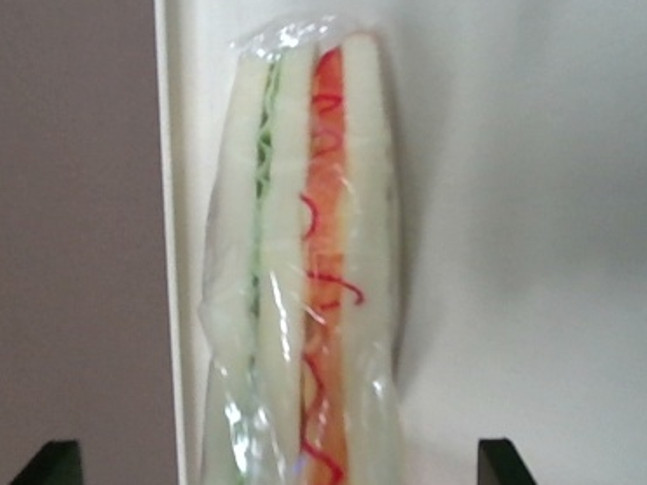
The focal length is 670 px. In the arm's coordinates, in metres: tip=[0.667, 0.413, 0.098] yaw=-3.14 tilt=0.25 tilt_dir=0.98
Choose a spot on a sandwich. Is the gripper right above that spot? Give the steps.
Sandwich: pixel (302, 355)
Where the gripper would land: (306, 380)
Gap right in the image ~ -0.002 m
Gap up in the image ~ 0.006 m
Image right, in the arm's axes = (cos(yaw), sin(yaw)) = (cos(-3.14), sin(-3.14)) = (-1.000, -0.002)
Image up, in the arm's axes = (-sin(yaw), cos(yaw)) = (0.002, -1.000)
Move = gap right * image right + gap up * image up = -0.002 * (-1.000, -0.002) + 0.006 * (0.002, -1.000) = (0.002, -0.006) m
New position = tip + move = (0.667, 0.413) + (0.002, -0.006) = (0.669, 0.407) m
Length of the move = sqrt(0.002**2 + (-0.006)**2) = 0.006 m
Lined up (within 0.02 m)? 0.006 < 0.02, so yes
